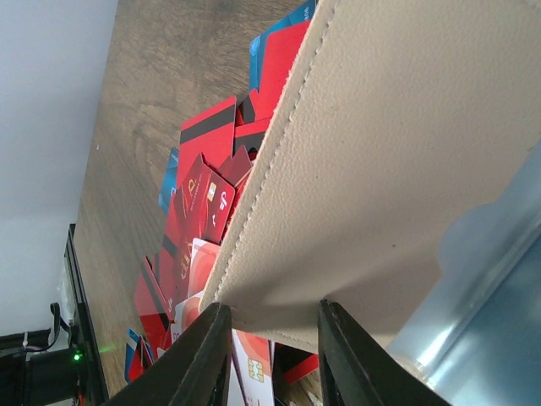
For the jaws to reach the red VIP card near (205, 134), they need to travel 48 millimeters to the left, 17 millimeters up and 158 millimeters forward.
